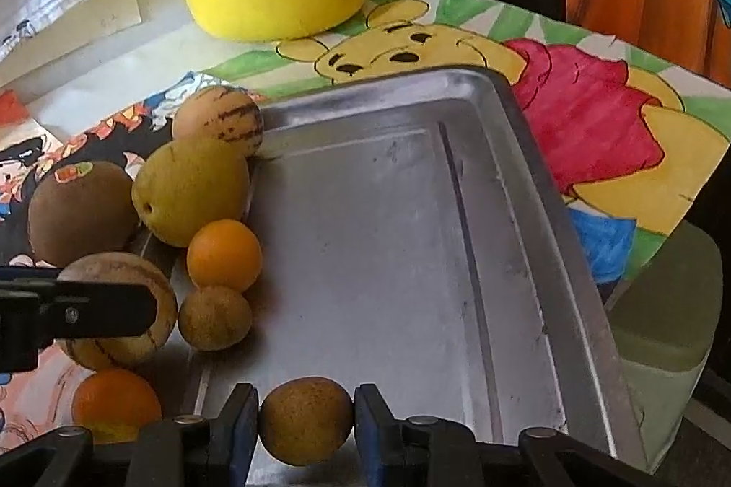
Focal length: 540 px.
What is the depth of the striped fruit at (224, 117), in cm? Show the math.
Physical size ≈ 4.9 cm
Edge pixels: (181, 106), (263, 127)
Apparent size = √((263 - 181)² + (127 - 106)²) = 85 px
Distance from the camera = focal length × physical size / apparent size = 540 × 4.9 / 85 = 31.1 cm
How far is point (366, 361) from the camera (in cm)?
20.0
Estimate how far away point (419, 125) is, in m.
0.300
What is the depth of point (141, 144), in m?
0.366
